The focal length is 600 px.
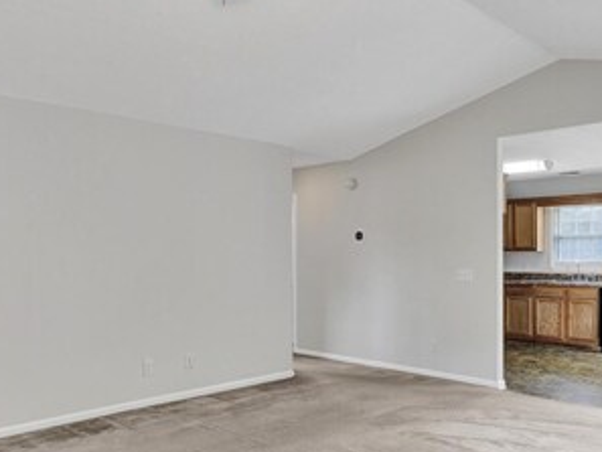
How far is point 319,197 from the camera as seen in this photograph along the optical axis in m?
7.49

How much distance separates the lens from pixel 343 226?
7195 millimetres

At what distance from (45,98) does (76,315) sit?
164 cm

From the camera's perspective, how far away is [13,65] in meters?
4.10

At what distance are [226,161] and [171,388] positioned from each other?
7.02ft

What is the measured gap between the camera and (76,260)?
4777 millimetres

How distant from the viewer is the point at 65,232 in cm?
473

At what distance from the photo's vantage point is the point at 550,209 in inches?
344

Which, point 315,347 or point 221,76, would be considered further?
point 315,347

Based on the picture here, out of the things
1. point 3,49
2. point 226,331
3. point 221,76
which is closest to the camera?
point 3,49

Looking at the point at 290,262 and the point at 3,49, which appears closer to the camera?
the point at 3,49

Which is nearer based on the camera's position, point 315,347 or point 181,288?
point 181,288

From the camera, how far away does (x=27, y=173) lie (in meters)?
4.56

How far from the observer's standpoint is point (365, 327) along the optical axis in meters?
6.88

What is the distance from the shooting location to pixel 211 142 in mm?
5706

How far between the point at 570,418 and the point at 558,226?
472 centimetres

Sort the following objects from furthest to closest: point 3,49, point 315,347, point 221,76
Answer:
point 315,347, point 221,76, point 3,49

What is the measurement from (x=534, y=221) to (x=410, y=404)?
4.71 meters

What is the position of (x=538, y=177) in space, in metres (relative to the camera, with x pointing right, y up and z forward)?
(3.43, 0.69, 8.57)

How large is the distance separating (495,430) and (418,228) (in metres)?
2.58

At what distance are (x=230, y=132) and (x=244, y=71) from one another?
1188mm

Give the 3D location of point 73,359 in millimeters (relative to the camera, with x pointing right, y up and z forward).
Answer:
(-1740, -1041, 4726)

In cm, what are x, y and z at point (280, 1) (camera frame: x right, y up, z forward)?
(-11, 138, 380)
